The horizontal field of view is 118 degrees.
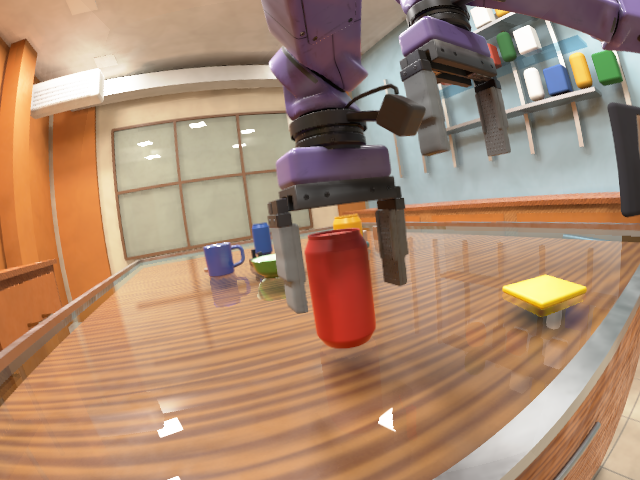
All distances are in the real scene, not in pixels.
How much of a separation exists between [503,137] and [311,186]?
0.217 metres

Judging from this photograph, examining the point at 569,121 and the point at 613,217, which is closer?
the point at 613,217

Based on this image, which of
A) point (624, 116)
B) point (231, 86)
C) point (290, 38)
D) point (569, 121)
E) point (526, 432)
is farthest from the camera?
point (231, 86)

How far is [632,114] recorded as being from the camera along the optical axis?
2.574ft

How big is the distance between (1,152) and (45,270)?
1.498 meters

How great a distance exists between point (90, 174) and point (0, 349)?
3049 mm

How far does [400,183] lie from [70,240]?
14.487 feet

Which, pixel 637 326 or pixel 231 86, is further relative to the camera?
pixel 231 86

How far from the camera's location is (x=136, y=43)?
8.662 ft

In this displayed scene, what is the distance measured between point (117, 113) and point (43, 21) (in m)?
1.763

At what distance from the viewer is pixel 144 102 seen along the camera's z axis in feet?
11.230

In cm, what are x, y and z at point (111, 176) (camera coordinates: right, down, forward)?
(-268.2, -81.7, 332.6)

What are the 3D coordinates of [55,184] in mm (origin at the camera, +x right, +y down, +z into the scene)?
(-3415, -717, 2953)

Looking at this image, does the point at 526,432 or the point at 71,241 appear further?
the point at 71,241

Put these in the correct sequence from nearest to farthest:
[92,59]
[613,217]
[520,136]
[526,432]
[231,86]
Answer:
[526,432]
[613,217]
[520,136]
[92,59]
[231,86]

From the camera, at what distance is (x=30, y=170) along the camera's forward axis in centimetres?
242.4

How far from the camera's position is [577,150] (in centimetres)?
177.0

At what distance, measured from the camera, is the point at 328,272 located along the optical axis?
0.966ft

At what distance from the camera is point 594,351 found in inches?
6.42

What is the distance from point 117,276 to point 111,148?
3.250 m

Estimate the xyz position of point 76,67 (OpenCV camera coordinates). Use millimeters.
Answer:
(-3004, -2128, 2583)

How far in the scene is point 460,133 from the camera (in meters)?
2.887

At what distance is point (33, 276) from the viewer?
1.331 metres
